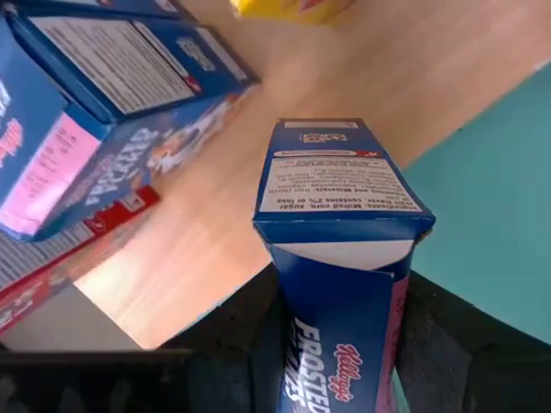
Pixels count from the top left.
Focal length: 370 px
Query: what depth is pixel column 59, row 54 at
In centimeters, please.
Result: It's roughly 10.6cm from the lens.
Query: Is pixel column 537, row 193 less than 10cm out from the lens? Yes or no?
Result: No
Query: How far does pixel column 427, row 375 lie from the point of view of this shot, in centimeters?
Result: Close to 7.1cm.
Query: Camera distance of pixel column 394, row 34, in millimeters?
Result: It's roughly 180mm from the lens.
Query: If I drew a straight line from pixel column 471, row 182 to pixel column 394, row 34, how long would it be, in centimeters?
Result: 10.8cm or so.
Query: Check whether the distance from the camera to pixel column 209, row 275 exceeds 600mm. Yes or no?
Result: No
